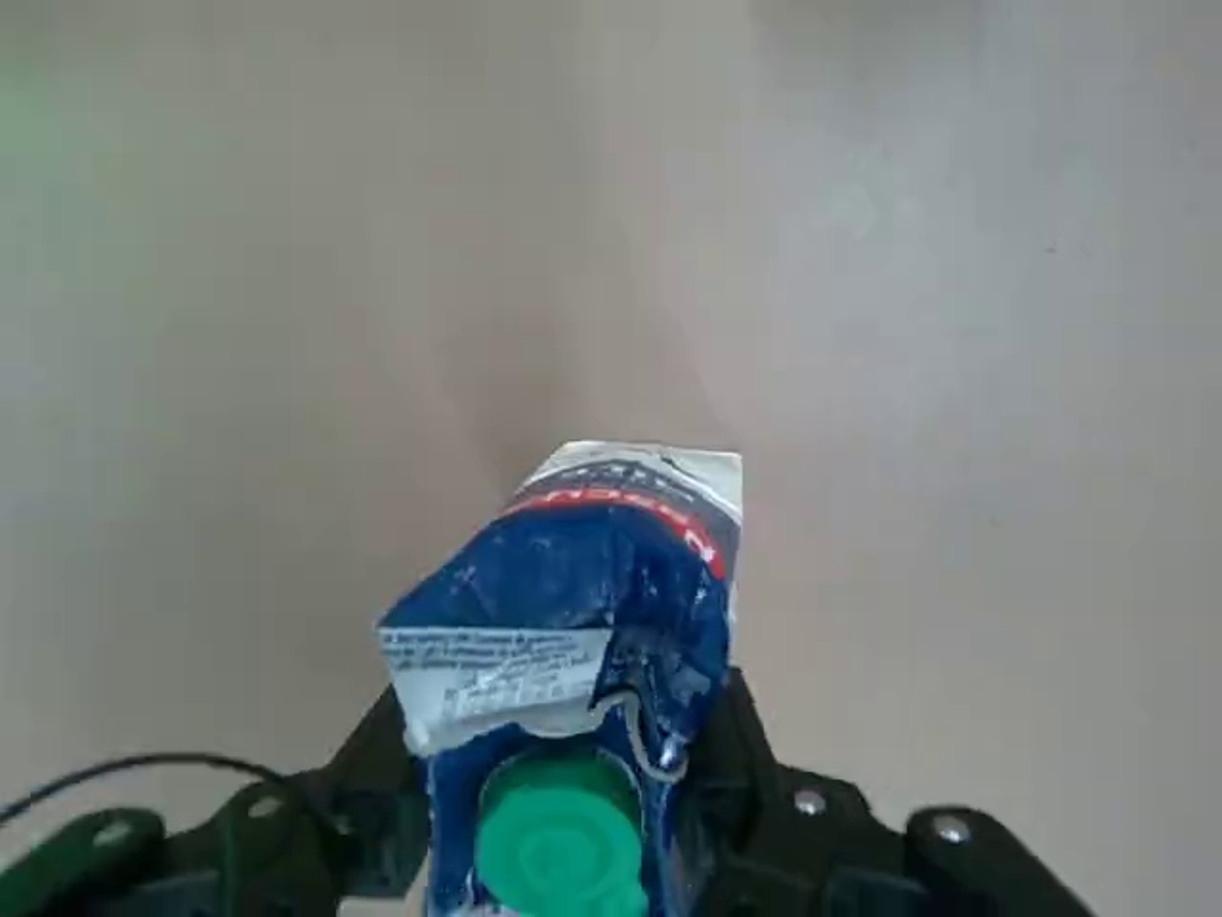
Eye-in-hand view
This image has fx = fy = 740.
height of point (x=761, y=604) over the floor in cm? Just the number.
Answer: 0.0
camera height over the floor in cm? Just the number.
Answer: 30.9
